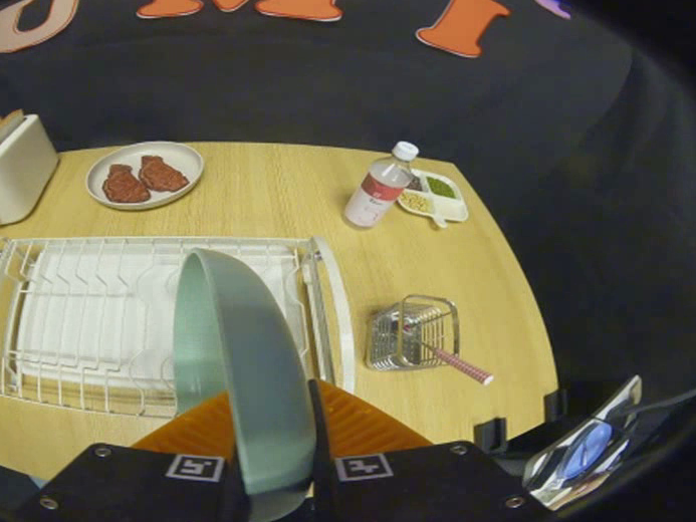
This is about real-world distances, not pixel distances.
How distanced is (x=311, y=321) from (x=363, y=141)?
0.478m

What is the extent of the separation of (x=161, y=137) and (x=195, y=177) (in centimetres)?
18.3

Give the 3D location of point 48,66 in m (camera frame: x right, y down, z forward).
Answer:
(-0.491, -0.424, 0.290)

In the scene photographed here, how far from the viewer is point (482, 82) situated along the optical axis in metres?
0.586

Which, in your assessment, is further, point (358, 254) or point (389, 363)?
point (358, 254)

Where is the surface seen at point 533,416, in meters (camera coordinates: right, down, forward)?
(0.361, 0.307, 0.467)

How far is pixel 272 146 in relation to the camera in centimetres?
58.8

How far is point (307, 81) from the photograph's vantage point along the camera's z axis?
52.9 centimetres

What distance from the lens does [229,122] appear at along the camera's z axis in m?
0.560

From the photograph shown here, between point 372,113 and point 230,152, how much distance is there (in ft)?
0.998

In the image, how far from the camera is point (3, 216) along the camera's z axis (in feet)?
0.964

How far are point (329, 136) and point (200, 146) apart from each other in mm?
266

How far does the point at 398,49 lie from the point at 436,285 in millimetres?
499

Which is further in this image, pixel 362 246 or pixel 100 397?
pixel 362 246

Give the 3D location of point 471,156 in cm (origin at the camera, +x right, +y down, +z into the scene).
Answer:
(33.7, -31.1, 78.7)

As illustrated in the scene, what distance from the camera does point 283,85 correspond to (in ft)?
1.722

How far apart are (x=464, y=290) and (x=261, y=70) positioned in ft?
1.865

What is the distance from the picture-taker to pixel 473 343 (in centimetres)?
50.0

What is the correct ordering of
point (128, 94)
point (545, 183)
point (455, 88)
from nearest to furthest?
point (128, 94)
point (455, 88)
point (545, 183)

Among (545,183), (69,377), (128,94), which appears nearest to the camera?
(69,377)

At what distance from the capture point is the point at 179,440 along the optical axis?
80mm

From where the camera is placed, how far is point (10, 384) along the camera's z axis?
0.707 ft

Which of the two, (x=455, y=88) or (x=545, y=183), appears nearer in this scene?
(x=455, y=88)
